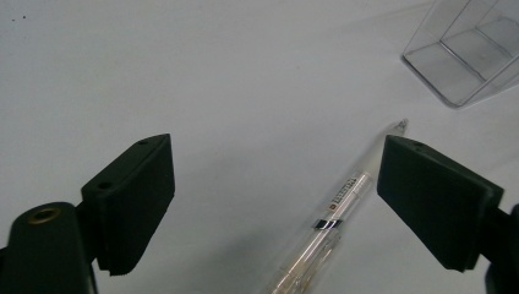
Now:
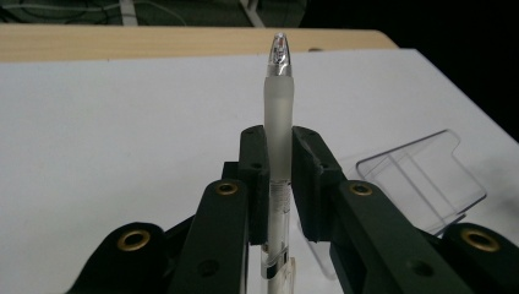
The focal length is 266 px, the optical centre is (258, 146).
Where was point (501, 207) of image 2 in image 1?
out of view
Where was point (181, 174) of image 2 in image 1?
[258, 22]
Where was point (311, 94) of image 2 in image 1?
out of view
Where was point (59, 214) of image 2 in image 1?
[145, 58]
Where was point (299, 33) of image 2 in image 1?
out of view
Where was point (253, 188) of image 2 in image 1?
on the gripper
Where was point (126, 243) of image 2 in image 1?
on the gripper
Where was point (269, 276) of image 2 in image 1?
moved
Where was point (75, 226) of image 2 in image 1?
[161, 66]
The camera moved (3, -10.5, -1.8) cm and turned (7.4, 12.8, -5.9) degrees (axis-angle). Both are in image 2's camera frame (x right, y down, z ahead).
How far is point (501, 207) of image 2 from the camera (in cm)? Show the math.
In image 1: out of view, so can't triangulate
Depth by eye ≈ 35.3 cm
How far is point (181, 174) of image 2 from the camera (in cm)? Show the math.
In image 1: (258, 22)
Lens distortion: small
With the camera's turn undone = (258, 22) rotated by (-7.4, -12.8, 5.9) degrees = (210, 57)
Disparity in y = 57 - 174 = -117 px
Pixels from centre = 57 - 146 = -89 px
Depth = (focal length · move down - pixels from centre · move ahead) / disparity = (266 · (-10.5) - (-89) · (-1.8)) / (-117) = (-2793 - 160.2) / (-117) = -2953.2 / (-117) = 25.2 cm
